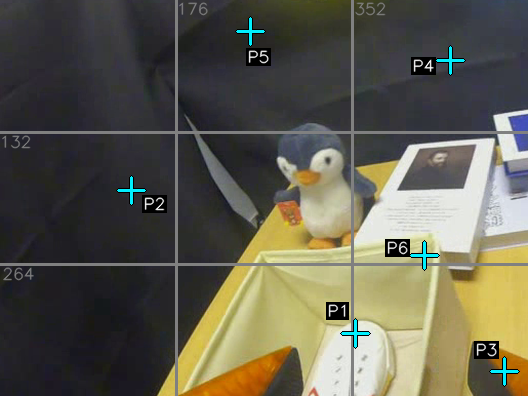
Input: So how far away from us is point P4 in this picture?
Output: Approx. 581 mm
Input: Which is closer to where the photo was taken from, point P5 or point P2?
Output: Point P5
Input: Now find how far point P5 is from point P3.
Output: Approx. 926 mm
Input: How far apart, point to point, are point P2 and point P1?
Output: Approx. 815 mm
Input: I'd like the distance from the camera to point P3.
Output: Approx. 84 mm
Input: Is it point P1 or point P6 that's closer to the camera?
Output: Point P6
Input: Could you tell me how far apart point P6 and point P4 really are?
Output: Approx. 572 mm
